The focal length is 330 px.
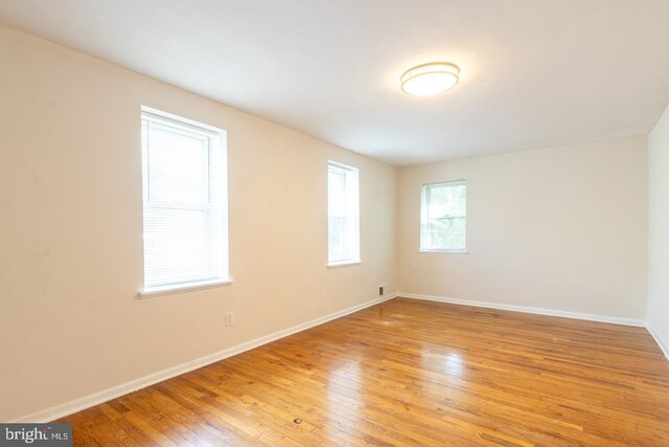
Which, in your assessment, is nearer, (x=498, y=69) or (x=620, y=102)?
(x=498, y=69)

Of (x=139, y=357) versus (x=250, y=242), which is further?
(x=250, y=242)

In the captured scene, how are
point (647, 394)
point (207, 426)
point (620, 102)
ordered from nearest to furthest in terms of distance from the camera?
point (207, 426) < point (647, 394) < point (620, 102)

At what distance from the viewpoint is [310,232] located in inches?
166

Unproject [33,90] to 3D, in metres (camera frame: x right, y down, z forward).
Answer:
(-1.90, -0.84, 2.07)

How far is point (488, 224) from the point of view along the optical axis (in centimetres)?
520

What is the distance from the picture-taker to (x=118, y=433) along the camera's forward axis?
1.94 meters

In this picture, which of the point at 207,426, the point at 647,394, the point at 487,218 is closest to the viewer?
the point at 207,426

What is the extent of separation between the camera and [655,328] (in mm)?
3600

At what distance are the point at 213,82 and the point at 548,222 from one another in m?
4.67

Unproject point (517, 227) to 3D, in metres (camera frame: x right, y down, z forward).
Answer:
(2.76, 0.06, 4.94)

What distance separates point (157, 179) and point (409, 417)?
263cm

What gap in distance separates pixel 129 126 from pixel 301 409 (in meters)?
2.42

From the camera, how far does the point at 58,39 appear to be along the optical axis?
2.11 meters

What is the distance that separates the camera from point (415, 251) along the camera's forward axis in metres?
5.95

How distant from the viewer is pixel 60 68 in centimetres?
218

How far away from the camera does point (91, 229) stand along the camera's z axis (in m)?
2.30

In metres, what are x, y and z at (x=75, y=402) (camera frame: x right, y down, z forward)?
(-1.73, 1.19, 2.19)

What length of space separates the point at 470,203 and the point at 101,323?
5.02 metres

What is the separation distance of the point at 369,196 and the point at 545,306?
303 centimetres

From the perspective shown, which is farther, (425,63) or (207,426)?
(425,63)

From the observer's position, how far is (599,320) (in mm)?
4359

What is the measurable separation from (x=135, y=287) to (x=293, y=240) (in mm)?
1785
